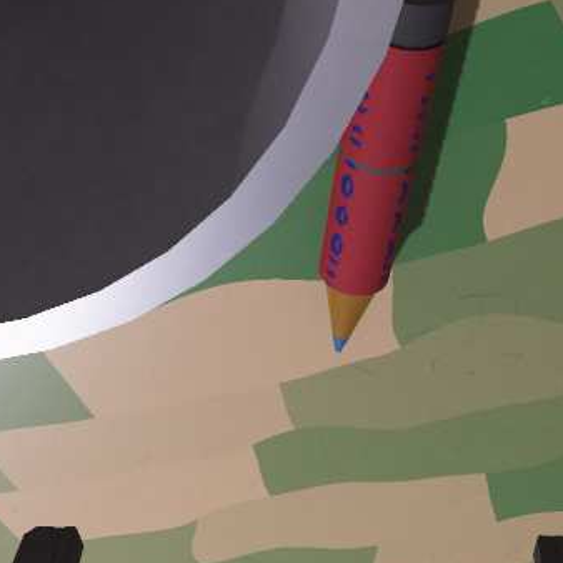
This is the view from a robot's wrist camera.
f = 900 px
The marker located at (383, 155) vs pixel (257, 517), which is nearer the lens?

the marker located at (383, 155)

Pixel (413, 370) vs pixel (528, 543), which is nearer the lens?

pixel (413, 370)

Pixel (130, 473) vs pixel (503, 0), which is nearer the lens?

pixel (503, 0)

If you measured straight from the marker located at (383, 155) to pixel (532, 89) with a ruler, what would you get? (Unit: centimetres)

3.3 centimeters

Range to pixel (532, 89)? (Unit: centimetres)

17.1 centimeters

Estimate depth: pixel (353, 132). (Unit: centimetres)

16.5 centimeters

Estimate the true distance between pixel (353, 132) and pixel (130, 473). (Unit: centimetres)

14.1 centimeters

